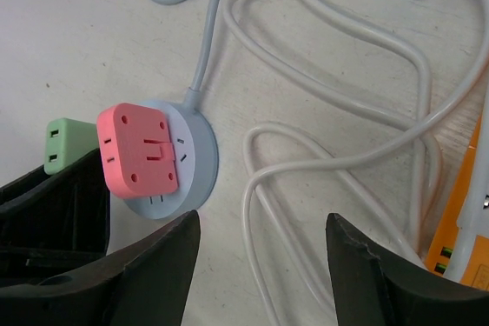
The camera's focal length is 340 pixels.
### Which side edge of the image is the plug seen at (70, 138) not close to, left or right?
right

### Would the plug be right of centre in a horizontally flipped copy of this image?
yes

